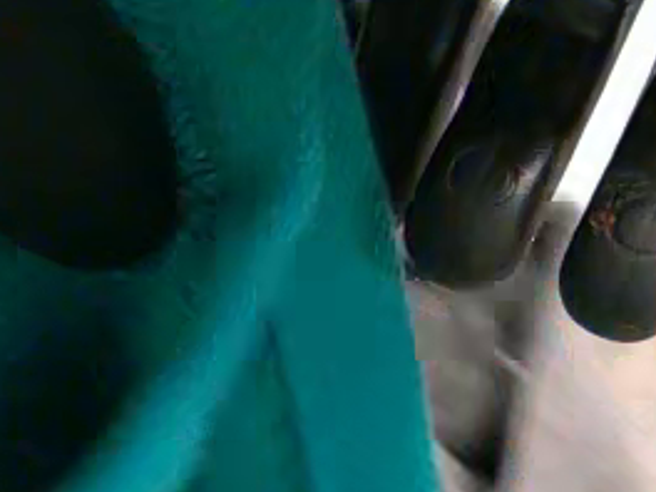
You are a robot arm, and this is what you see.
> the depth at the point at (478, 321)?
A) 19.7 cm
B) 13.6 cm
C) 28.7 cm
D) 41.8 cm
D
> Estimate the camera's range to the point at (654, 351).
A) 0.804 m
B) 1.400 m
A
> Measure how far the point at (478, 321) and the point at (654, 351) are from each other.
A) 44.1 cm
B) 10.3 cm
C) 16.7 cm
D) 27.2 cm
A
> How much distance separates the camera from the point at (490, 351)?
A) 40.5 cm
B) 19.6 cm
A
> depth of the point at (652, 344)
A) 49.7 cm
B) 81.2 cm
B
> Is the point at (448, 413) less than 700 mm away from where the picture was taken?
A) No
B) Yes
B
